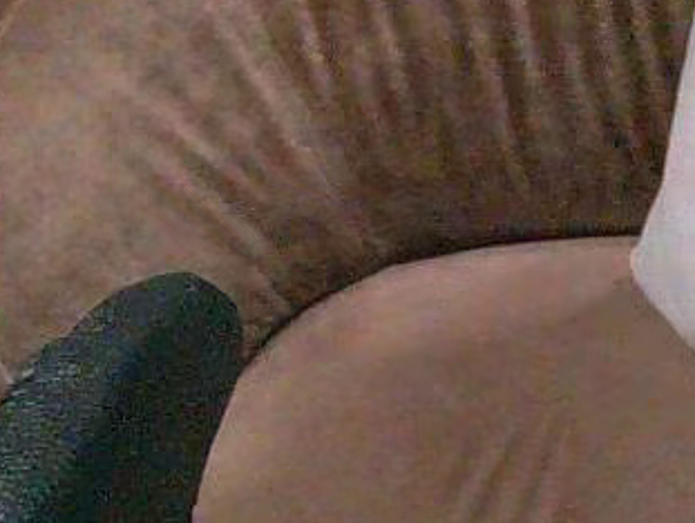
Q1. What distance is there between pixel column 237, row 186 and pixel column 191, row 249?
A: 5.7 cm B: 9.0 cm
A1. A: 5.7 cm

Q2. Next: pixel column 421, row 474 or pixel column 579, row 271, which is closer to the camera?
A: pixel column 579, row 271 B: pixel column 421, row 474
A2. B: pixel column 421, row 474

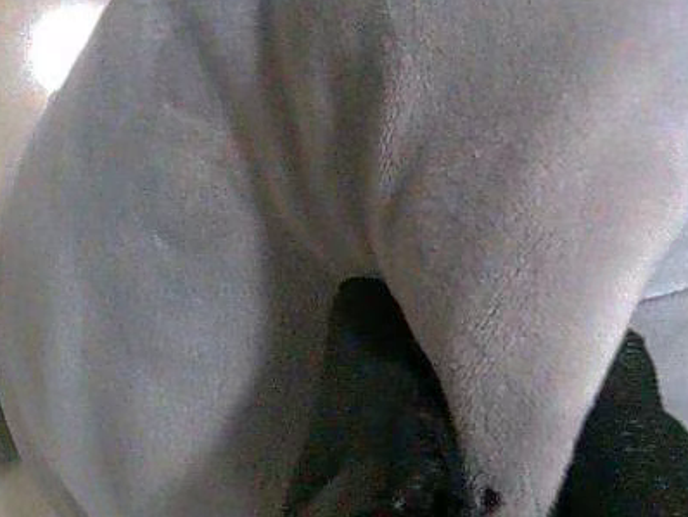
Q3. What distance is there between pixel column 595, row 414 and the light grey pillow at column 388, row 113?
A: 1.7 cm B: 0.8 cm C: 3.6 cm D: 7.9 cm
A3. C: 3.6 cm

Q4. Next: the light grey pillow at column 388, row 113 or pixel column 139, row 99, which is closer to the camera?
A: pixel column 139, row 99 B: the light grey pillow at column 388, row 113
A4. B: the light grey pillow at column 388, row 113

